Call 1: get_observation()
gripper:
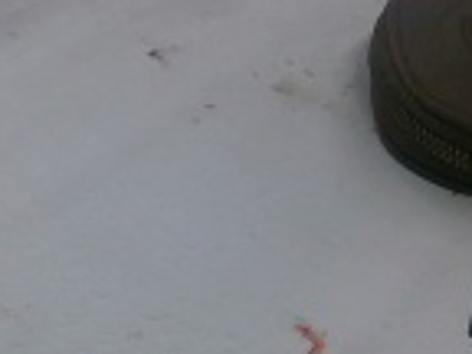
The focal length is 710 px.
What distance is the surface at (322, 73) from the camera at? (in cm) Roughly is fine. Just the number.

28

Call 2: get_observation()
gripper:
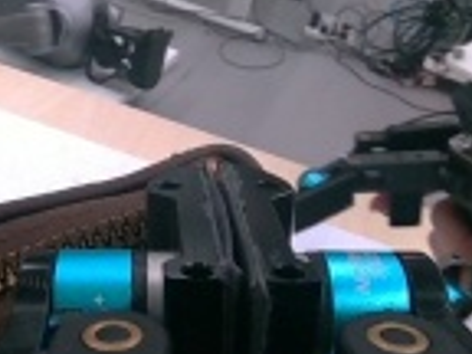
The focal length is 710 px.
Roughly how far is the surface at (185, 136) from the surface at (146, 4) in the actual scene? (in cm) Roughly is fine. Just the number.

220

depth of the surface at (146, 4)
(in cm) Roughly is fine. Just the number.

271

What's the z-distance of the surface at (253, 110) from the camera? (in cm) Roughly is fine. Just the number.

219

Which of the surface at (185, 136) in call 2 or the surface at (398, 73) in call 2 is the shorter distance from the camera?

surface at (185, 136) in call 2

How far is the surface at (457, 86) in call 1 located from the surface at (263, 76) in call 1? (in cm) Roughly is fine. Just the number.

7

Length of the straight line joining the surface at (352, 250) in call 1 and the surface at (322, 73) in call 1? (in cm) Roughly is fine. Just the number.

9

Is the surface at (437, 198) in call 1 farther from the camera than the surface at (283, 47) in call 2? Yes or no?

No

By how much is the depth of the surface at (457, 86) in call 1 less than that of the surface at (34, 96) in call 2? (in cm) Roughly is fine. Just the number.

38

